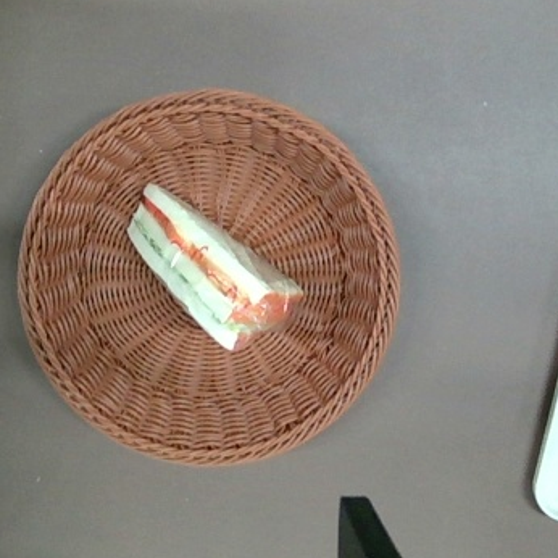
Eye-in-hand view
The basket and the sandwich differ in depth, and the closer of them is the sandwich.
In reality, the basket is 29.3 cm wide.
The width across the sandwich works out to 5.8 cm.
